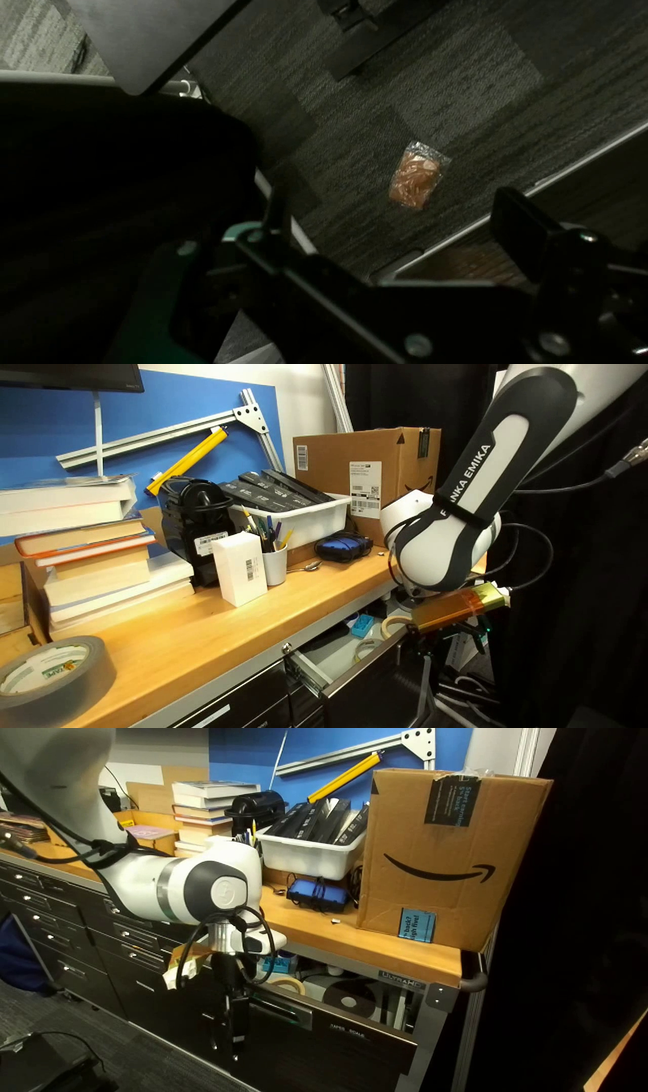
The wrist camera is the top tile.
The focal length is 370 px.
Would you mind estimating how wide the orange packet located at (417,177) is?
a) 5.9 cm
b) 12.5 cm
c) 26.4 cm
b) 12.5 cm
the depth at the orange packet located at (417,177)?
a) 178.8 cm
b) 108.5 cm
b) 108.5 cm
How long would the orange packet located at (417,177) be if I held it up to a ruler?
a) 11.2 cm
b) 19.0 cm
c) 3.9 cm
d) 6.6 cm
b) 19.0 cm
